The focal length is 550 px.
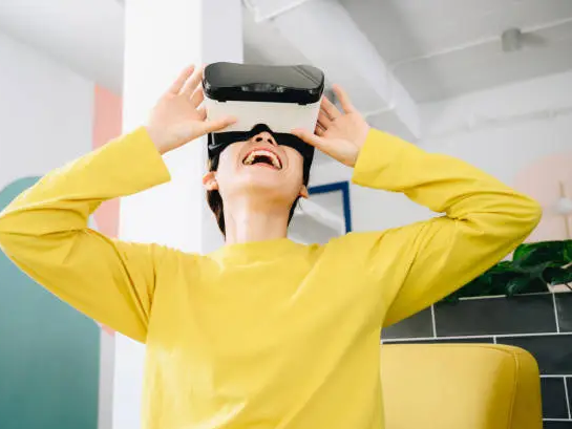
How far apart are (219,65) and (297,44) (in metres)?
1.99

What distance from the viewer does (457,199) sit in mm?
965

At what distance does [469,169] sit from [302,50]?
6.86ft

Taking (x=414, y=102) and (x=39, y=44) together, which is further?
(x=414, y=102)

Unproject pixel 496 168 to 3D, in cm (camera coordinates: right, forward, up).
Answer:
(148, 393, 32)

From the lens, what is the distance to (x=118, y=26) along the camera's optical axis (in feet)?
9.37

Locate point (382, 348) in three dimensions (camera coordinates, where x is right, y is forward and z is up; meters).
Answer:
(0.22, 1.25, -0.30)

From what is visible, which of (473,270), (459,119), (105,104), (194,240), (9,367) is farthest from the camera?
(459,119)

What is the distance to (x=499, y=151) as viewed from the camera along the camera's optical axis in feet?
12.9

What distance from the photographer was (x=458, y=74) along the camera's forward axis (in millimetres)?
3828

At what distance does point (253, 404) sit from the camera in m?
0.83

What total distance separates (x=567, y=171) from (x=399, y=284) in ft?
10.6

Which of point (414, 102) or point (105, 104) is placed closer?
point (105, 104)

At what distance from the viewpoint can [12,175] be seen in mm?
2834

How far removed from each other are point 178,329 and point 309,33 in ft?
7.04

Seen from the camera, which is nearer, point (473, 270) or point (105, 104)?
point (473, 270)

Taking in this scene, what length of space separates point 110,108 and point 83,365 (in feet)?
5.18

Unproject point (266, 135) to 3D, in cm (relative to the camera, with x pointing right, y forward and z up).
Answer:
(-4, 104, 15)

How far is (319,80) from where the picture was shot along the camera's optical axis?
38.3 inches

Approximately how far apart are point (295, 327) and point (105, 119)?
292 cm

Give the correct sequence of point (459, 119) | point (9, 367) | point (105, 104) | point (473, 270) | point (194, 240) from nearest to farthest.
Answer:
point (473, 270), point (194, 240), point (9, 367), point (105, 104), point (459, 119)

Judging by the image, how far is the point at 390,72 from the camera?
3705 millimetres

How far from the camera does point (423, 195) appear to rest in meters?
0.98
